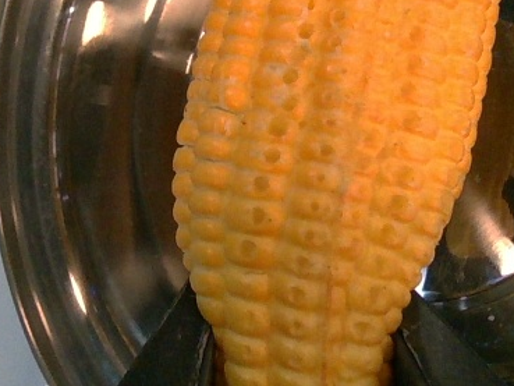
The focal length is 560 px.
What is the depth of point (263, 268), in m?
0.074
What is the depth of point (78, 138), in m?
0.196
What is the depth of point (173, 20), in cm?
20.1
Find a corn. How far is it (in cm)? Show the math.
Location: (337, 88)
Opposite edges: (187, 103), (468, 160)
Apparent size = sqrt((468 - 187)^2 + (160 - 103)^2) = 287 px
Physical size: about 4.1 cm
Depth = focal length * physical size / apparent size = 560 * 4.1 / 287 = 8.0 cm
